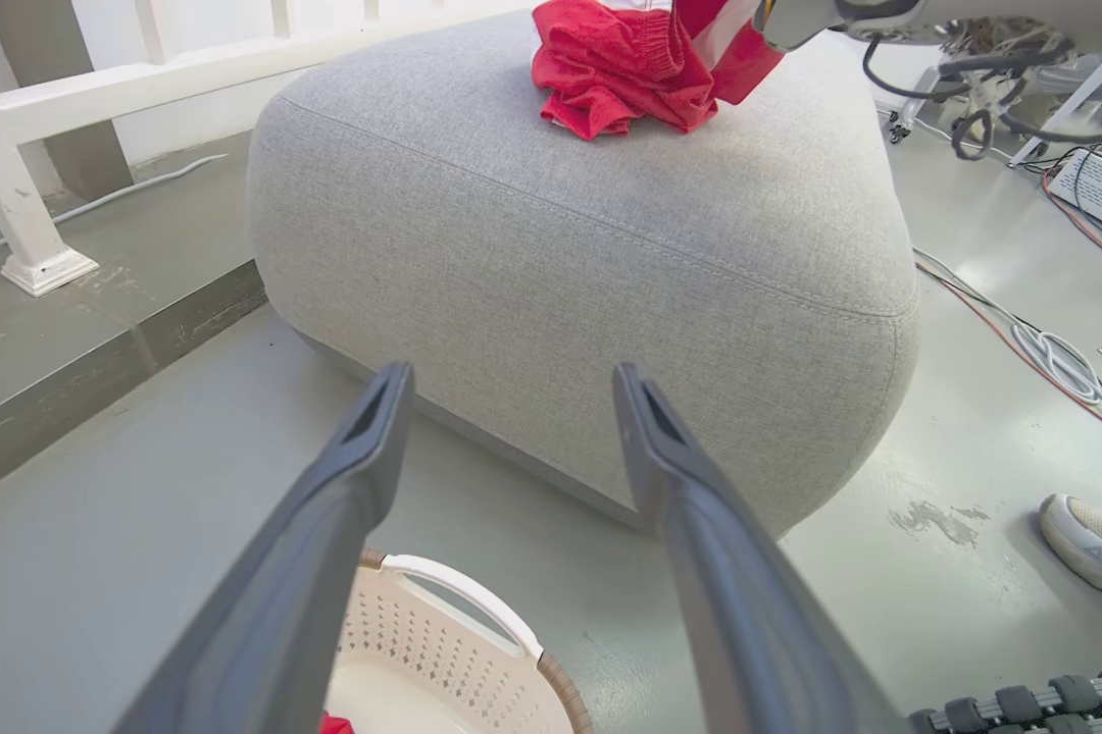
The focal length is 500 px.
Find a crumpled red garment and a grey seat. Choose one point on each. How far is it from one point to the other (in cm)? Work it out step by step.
Crumpled red garment: pixel (640, 61), depth ≈ 30.7 cm
Grey seat: pixel (609, 234), depth ≈ 31.0 cm
Offset in the image plane ≈ 11.0 cm
Depth offset = 31.0 - 30.7 = 0.3 cm
Distance = √(offset in the image plane² + depth offset²) = √(11.0² + 0.3²) = 11.0 cm
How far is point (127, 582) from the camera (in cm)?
40.3
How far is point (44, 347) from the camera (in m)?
0.472
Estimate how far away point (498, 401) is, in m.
0.399
